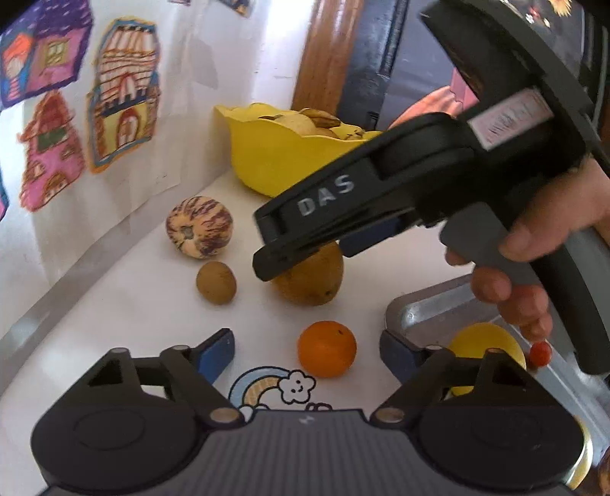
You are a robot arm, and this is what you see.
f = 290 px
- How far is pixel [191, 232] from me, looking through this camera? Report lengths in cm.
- Roughly 19.8 cm.
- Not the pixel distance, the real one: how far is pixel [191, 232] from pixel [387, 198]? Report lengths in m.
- Roughly 0.157 m.
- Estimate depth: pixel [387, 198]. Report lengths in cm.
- Roughly 8.9 cm.
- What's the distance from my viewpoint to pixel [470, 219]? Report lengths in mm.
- Roughly 112 mm.
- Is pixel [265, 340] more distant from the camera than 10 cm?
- Yep.
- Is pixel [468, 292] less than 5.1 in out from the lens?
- Nope.
